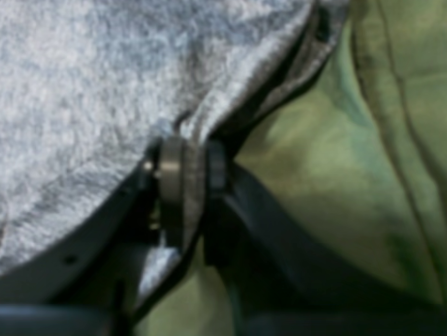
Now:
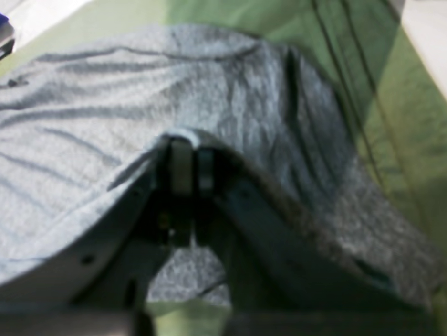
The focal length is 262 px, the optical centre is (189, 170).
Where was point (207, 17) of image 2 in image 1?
out of view
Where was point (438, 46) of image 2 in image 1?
out of view
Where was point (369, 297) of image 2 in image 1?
on the gripper
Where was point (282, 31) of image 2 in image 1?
out of view
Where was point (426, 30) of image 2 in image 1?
out of view
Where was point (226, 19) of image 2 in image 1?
out of view
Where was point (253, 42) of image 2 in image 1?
out of view
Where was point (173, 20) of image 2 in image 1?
out of view
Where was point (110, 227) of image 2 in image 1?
on the gripper
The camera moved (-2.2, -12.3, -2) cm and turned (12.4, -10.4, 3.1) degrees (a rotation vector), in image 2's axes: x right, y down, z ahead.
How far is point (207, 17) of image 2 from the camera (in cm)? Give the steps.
In image 1: out of view, so can't triangulate
Depth: about 26.2 cm
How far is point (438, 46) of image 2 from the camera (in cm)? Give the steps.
In image 1: out of view, so can't triangulate
Depth: about 16.5 cm
